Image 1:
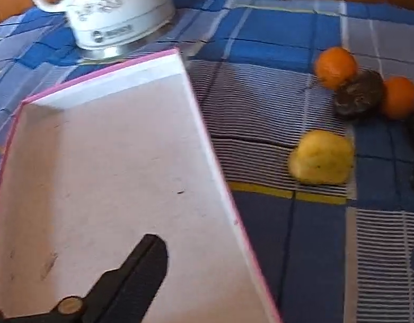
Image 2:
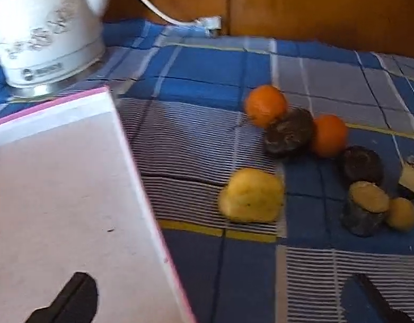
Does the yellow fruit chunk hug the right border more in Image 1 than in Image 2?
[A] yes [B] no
A
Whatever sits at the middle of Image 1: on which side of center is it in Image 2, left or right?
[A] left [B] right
A
